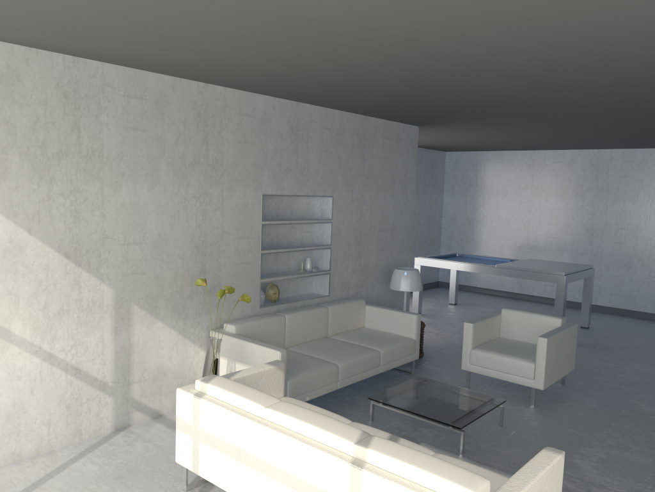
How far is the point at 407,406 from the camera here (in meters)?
4.13

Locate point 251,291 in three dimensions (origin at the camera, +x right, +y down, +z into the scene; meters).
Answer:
(-0.65, 0.38, 4.84)

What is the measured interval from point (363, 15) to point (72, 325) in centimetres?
265

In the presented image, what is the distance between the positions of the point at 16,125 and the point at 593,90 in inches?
148

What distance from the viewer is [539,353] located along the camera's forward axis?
468 cm

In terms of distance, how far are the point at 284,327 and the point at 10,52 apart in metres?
2.81

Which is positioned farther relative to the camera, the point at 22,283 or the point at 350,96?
the point at 350,96

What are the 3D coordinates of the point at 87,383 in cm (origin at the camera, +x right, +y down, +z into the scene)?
(-161, 92, 380)

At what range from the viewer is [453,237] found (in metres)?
10.3

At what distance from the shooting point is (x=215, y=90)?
4368 mm

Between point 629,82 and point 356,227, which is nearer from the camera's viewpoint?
point 629,82

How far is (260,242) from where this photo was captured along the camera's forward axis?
487 cm

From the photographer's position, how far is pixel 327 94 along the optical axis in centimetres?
459

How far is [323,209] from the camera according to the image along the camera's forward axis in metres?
5.61

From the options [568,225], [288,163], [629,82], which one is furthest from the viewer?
[568,225]

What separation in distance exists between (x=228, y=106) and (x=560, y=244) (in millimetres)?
6567

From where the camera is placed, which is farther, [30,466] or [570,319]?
[570,319]

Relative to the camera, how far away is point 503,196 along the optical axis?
31.8ft

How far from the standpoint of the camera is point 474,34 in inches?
107

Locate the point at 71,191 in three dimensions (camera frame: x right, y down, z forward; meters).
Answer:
(-1.62, -0.35, 3.60)

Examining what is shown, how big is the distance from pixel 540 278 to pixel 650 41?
4568mm

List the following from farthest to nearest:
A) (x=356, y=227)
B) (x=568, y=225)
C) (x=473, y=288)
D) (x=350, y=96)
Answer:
(x=473, y=288), (x=568, y=225), (x=356, y=227), (x=350, y=96)

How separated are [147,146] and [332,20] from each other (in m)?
1.92
